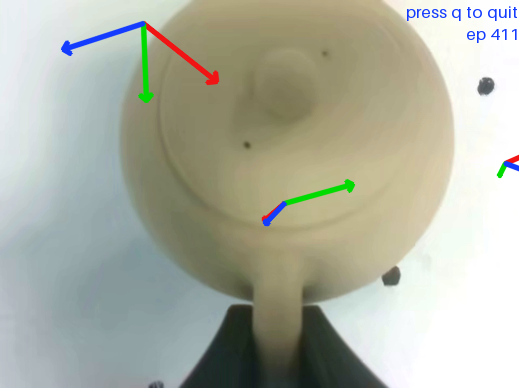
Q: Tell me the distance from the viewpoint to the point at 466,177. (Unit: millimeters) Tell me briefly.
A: Looks like 207 millimetres.
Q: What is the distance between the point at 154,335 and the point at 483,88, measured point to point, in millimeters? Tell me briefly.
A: About 177 millimetres.
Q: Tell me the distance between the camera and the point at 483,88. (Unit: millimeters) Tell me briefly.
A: I'd say 210 millimetres.
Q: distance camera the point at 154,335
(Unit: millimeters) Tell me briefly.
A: It's 220 millimetres away.
